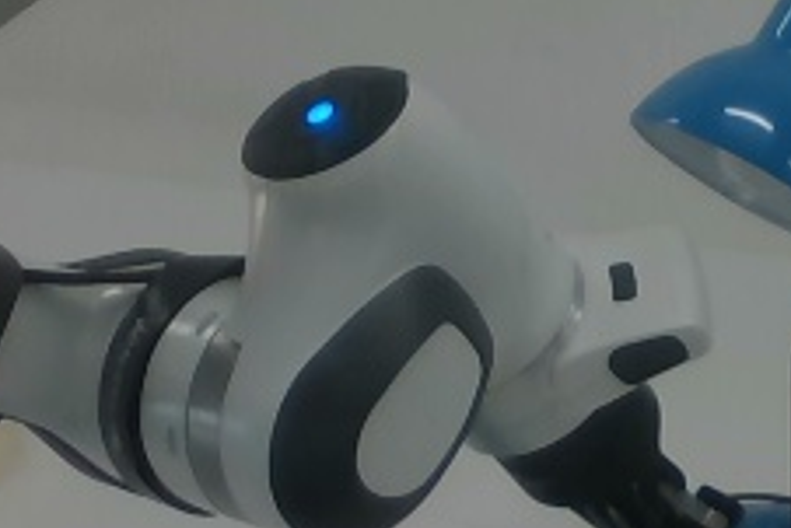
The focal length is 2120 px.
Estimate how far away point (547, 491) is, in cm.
92.6
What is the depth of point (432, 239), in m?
0.80
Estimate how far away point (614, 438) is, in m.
0.91
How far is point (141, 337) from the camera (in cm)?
81.5
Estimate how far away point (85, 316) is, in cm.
82.4
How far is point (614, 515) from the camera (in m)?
0.96
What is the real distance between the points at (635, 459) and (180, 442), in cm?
21.8
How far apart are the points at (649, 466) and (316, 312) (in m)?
0.21
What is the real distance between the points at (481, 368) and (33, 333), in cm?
16.9
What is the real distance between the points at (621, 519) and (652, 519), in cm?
1.5
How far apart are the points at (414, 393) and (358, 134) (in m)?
0.10
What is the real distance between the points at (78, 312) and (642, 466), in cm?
25.5
